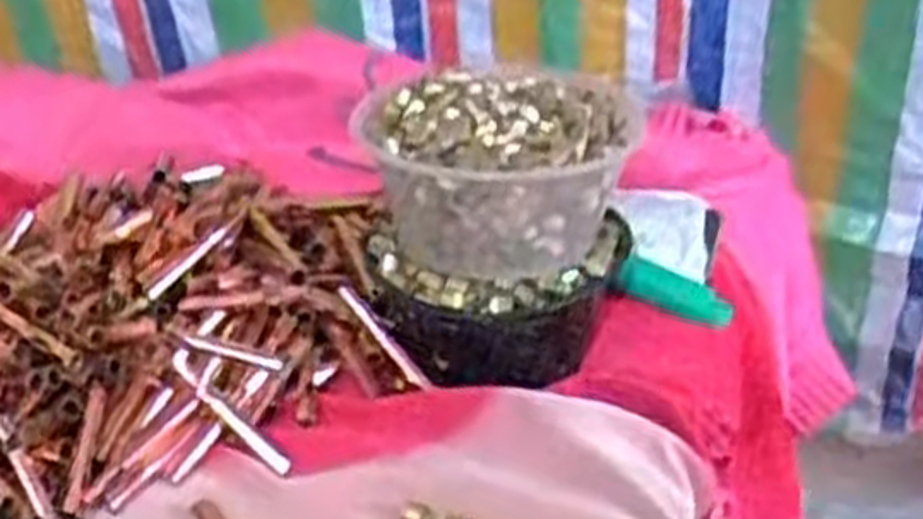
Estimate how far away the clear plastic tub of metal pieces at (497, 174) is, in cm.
77.3
